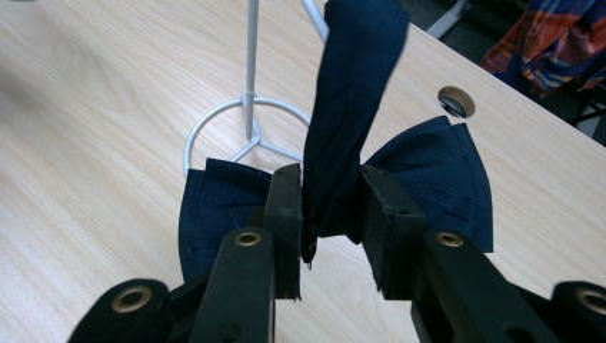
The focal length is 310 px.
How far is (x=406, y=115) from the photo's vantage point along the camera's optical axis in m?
0.355

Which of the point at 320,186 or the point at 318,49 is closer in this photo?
the point at 320,186

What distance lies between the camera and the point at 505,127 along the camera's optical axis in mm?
373

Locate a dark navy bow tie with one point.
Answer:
[435,177]

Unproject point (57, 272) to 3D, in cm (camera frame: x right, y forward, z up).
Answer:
(-18.3, 23.0, -7.6)

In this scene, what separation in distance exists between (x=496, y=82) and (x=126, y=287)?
47.3 centimetres

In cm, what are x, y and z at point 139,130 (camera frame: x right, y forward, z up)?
(-15.4, 29.2, 3.8)

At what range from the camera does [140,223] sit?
25.5 centimetres

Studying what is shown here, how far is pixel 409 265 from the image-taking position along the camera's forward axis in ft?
0.249

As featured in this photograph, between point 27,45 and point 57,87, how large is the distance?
0.213ft

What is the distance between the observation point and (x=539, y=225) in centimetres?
32.0

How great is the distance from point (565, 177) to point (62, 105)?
0.536 metres

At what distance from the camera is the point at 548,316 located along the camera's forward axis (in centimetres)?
6.0

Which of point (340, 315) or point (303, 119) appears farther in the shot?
point (303, 119)

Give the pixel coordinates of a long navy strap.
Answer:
[353, 93]

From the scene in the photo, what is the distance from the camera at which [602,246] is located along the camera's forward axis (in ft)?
1.055

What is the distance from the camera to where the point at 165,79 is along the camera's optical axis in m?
0.322

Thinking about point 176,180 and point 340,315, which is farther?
point 176,180

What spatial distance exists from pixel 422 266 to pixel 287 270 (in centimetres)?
3.2

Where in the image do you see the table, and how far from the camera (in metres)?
(459, 100), 0.398 metres
